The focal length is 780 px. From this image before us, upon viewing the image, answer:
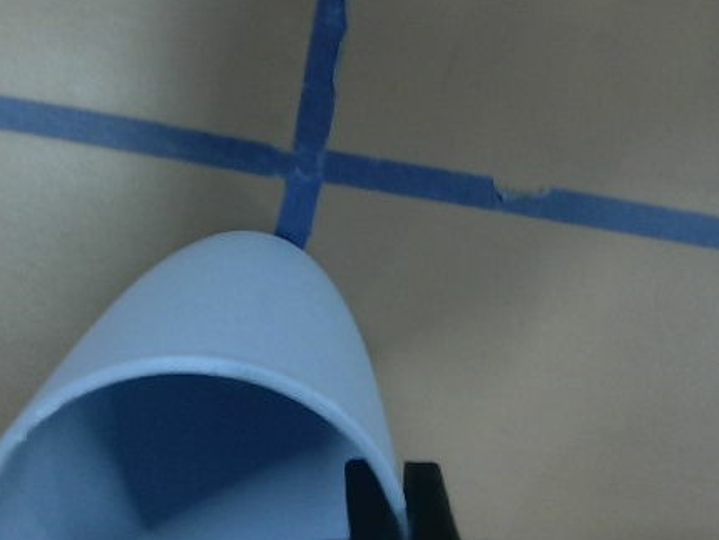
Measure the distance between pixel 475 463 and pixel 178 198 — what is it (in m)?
0.13

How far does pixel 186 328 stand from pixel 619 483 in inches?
6.72

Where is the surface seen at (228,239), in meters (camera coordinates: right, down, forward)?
(-0.037, -0.008, 0.217)

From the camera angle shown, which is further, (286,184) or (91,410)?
(286,184)

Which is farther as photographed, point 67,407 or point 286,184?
point 286,184

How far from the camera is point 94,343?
0.503ft

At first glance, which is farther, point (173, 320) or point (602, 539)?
point (602, 539)

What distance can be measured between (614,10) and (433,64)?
4.9 cm

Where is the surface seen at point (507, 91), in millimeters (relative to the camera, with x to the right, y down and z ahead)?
(41, -49, 213)

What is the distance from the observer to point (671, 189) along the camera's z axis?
22.3 centimetres

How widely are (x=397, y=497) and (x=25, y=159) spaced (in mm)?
148

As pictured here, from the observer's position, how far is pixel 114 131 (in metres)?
0.22

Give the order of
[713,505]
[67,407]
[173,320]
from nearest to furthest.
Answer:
[173,320]
[67,407]
[713,505]

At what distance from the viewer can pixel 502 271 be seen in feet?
0.76

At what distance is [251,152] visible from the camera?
21.8cm

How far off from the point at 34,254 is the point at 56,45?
62 mm

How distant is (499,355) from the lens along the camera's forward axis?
240 millimetres

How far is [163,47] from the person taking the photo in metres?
0.21

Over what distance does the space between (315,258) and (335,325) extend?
4.4 cm

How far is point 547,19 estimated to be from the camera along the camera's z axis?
0.21 m

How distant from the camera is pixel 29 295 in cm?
23.3

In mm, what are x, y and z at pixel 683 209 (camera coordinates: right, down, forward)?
(92, -17, 225)

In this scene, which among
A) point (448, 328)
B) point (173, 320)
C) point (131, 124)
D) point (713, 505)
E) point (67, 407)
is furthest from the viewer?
point (713, 505)
